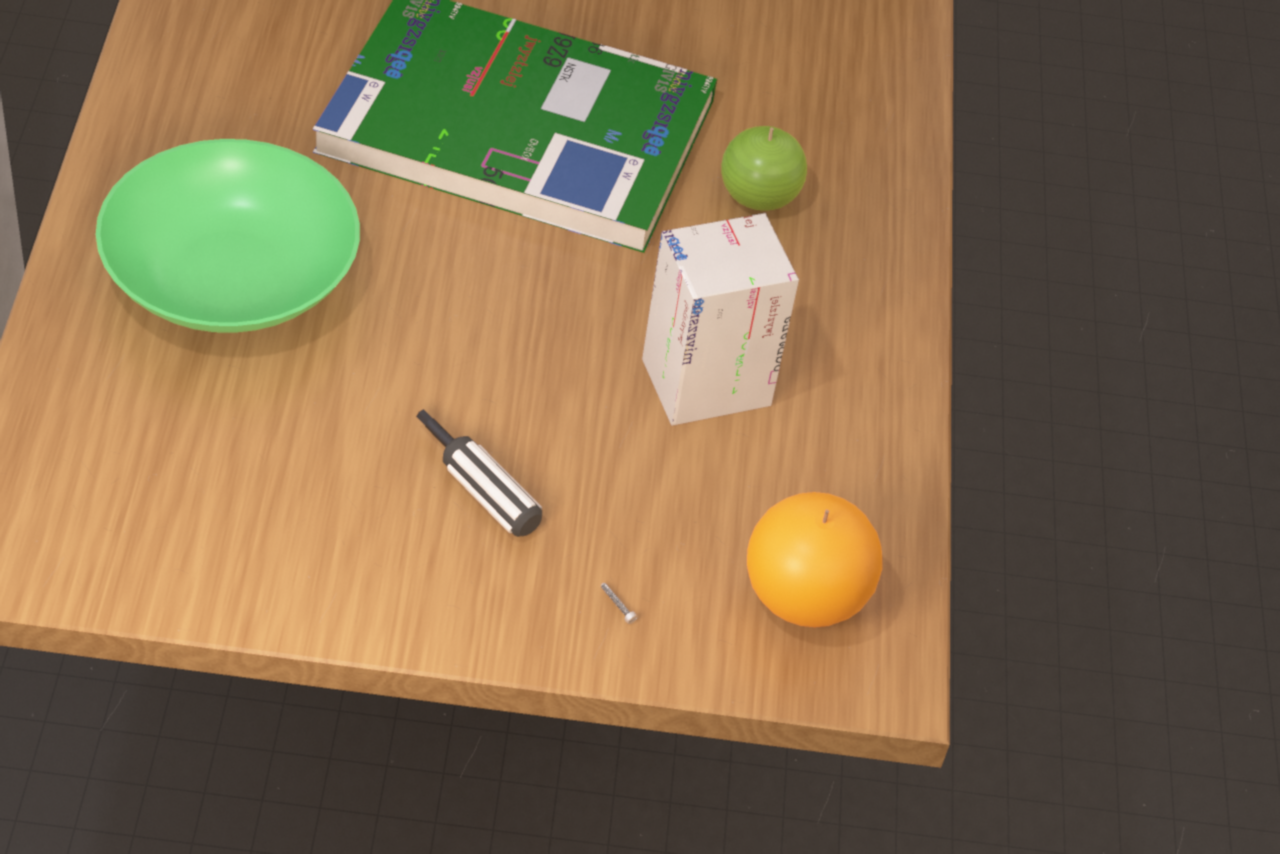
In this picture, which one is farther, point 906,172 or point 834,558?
point 906,172

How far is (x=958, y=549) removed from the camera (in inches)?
95.71

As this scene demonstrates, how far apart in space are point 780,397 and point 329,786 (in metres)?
0.76

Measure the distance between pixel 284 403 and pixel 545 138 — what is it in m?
0.29

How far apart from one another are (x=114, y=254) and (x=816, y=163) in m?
0.51

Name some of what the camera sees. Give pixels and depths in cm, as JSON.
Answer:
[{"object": "bowl", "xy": [228, 234], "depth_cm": 165.2}, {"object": "book", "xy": [518, 118], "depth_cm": 172.7}]

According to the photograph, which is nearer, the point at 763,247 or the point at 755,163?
the point at 763,247

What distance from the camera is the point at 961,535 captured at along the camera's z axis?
2443 millimetres

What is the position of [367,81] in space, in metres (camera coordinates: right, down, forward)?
(-0.195, -0.248, 1.736)

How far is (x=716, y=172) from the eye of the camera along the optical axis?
174.6 cm

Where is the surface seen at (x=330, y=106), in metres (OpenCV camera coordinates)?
(-0.219, -0.227, 1.716)

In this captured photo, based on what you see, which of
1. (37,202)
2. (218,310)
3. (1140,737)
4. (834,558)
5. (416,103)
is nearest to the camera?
(834,558)

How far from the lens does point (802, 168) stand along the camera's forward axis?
1698 millimetres

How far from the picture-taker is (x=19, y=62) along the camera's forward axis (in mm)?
2744

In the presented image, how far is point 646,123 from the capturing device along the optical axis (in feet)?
5.70

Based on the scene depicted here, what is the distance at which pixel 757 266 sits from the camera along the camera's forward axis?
1.52 meters

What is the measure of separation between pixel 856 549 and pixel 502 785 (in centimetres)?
83.5

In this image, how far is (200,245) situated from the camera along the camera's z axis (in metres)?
1.64
